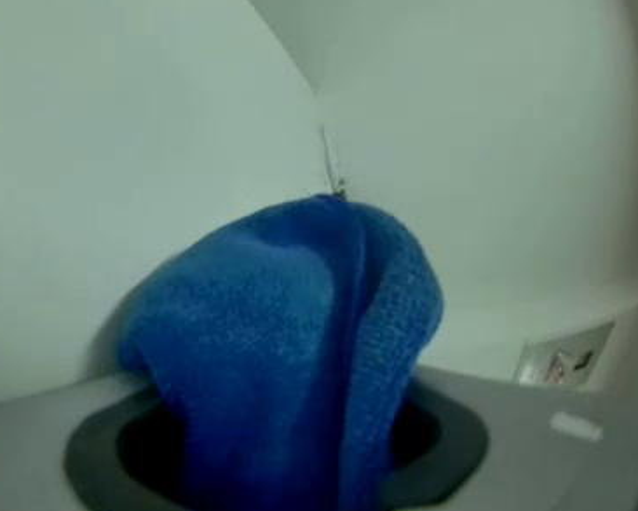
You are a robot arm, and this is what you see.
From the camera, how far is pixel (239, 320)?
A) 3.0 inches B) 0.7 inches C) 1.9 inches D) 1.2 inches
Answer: A
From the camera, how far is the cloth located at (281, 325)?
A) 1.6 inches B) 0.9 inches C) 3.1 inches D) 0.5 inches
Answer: C
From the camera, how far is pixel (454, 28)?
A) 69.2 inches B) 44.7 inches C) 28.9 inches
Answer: C
